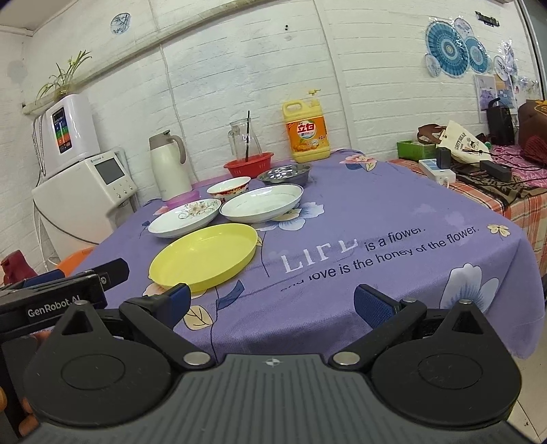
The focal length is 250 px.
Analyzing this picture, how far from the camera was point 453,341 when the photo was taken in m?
0.053

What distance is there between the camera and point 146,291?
33.6cm

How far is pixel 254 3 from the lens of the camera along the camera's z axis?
731mm

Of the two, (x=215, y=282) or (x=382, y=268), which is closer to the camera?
(x=382, y=268)

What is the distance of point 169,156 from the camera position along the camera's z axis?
0.845 m

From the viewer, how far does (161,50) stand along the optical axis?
78.8cm

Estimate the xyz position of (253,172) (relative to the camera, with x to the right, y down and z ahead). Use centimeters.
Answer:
(-7.0, -16.4, 83.8)

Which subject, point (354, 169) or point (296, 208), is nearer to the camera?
point (296, 208)

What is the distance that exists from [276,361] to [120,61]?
1191mm

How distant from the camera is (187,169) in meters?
0.984

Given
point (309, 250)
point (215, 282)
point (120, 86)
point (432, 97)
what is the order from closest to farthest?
point (215, 282)
point (309, 250)
point (120, 86)
point (432, 97)

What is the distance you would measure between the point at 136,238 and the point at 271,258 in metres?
0.405

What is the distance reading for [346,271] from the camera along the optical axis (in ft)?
0.896

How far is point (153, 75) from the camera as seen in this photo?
82.8 cm

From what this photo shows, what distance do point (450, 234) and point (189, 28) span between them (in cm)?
109.3

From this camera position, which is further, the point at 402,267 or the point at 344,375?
the point at 402,267

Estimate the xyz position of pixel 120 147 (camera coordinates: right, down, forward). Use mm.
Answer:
(-663, -321, 922)

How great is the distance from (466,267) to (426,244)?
0.214 feet

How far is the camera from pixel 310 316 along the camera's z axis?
0.226 meters

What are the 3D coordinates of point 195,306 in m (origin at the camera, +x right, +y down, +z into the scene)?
(-0.090, 0.097, 0.269)

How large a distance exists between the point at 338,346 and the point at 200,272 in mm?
219

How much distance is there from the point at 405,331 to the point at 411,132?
3.813 ft

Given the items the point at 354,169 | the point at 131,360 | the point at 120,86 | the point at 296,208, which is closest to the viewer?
the point at 131,360
